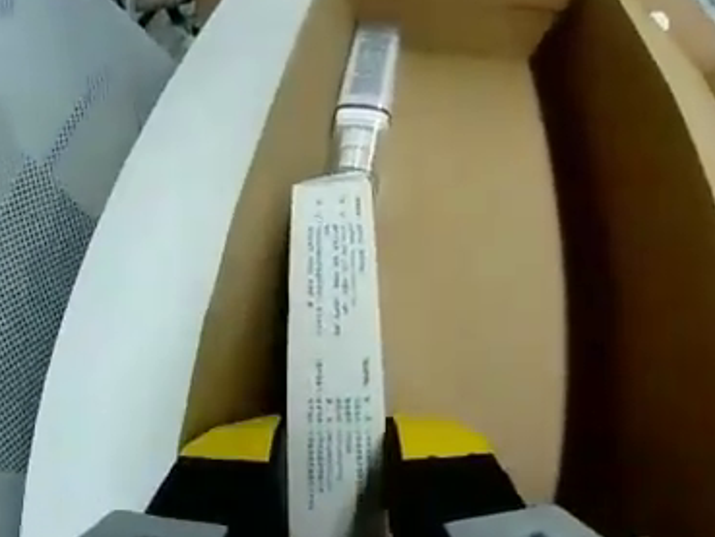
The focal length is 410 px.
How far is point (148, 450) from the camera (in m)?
0.16
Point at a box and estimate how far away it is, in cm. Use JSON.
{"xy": [605, 289], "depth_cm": 15.7}
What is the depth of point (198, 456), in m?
0.08
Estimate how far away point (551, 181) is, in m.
0.20
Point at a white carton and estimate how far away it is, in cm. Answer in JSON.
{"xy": [338, 411], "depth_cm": 10.3}
